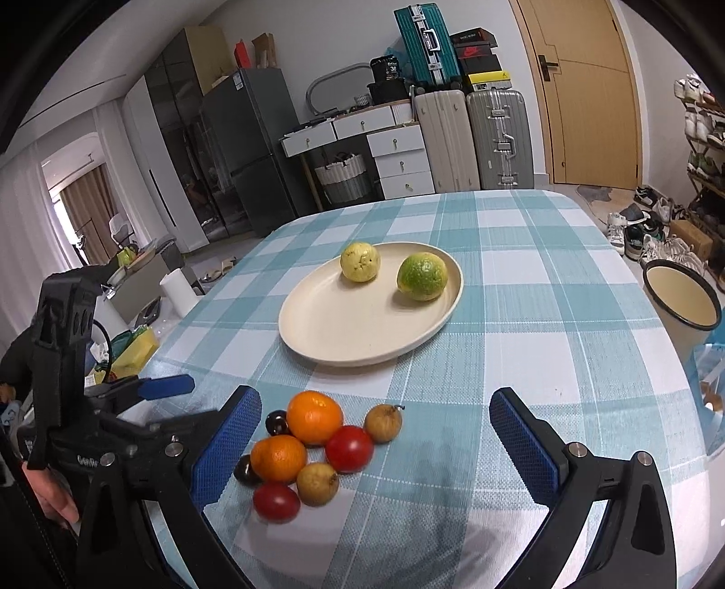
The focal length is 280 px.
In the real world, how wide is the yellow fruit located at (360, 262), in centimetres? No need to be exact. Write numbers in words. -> Five centimetres
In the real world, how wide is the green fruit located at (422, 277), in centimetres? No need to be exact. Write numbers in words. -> Five centimetres
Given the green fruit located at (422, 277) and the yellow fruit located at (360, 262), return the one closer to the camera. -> The green fruit
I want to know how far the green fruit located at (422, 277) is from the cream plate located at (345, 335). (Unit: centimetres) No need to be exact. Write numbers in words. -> Ten centimetres
